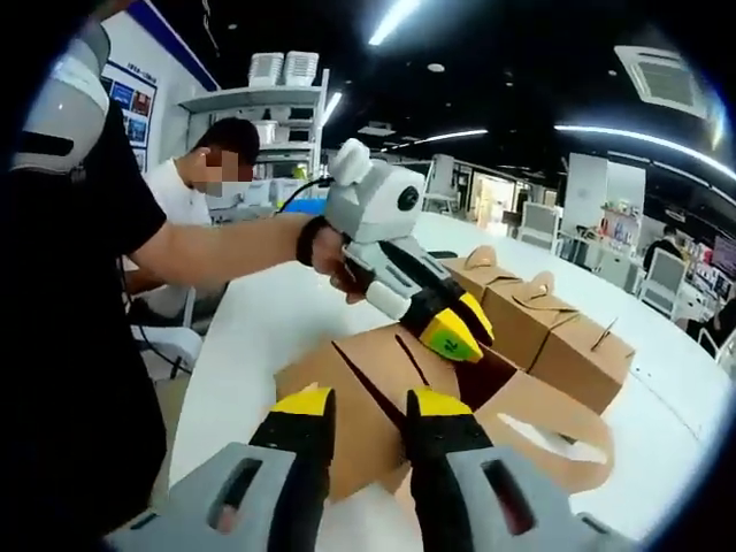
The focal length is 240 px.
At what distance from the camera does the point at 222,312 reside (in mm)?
313

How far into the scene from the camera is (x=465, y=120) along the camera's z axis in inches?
142.09

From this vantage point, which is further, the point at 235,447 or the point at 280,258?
the point at 280,258

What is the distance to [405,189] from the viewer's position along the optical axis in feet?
0.599

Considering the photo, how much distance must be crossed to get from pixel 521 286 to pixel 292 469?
0.991ft

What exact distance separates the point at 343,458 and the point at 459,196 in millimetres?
5723

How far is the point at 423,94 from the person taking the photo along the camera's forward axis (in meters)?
3.021

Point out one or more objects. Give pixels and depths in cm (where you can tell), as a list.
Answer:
- white bench (253, 345): 25.8 cm
- opened paper box (380, 403)

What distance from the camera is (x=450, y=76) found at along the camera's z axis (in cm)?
227.1

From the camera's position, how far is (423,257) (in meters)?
0.224

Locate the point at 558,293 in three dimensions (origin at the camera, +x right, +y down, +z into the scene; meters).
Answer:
(0.461, 0.039, 0.470)

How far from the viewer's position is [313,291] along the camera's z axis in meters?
0.406

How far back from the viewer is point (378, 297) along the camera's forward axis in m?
0.177

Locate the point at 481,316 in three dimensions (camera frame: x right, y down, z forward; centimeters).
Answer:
(9.4, 3.3, 19.2)

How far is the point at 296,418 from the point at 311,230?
198 millimetres

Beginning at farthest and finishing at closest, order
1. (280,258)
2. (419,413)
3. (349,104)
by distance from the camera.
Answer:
(349,104) → (280,258) → (419,413)

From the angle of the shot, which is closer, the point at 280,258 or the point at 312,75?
the point at 280,258

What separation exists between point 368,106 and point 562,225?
427.4 cm
